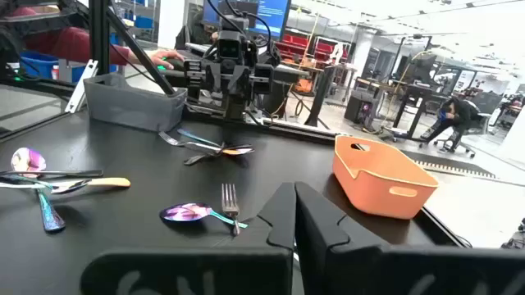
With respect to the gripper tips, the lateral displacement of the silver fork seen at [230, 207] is 59 millimeters left.
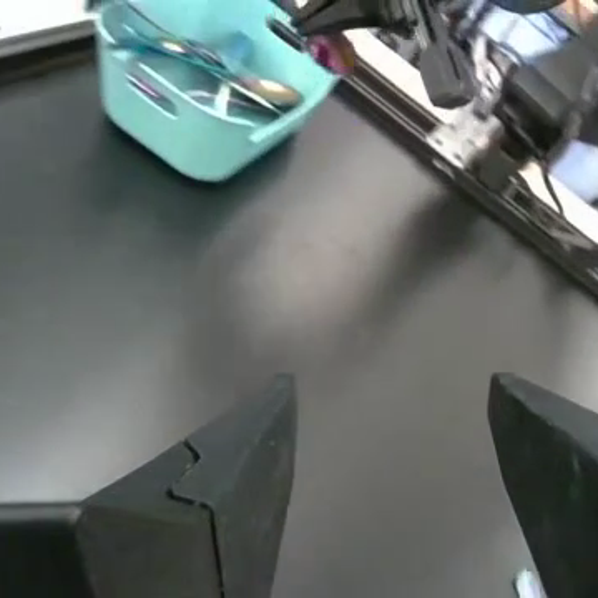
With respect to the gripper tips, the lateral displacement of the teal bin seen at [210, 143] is 114 millimeters left.
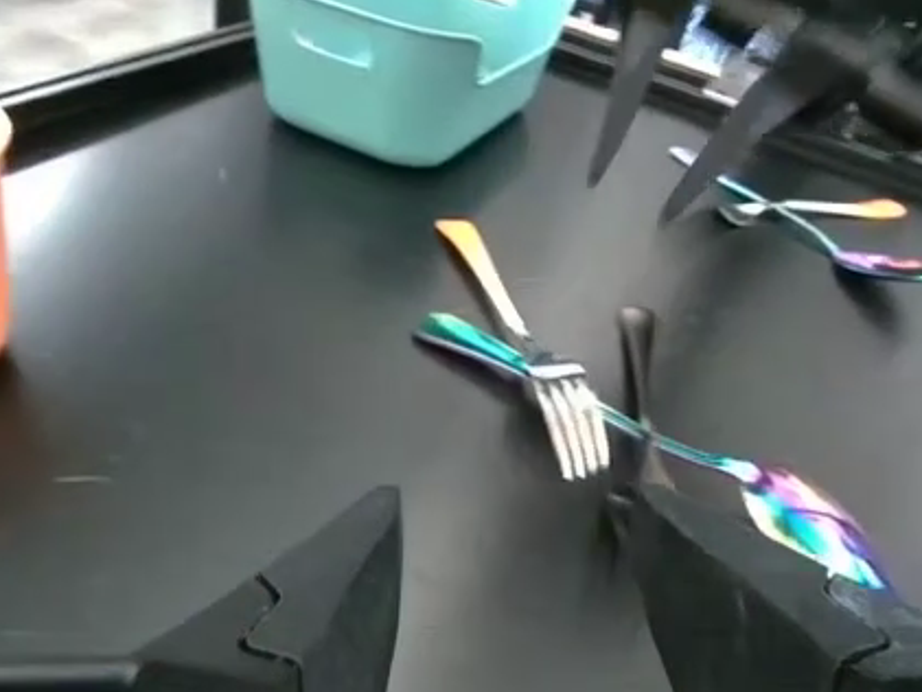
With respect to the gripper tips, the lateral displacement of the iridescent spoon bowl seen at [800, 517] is 104 millimeters right.
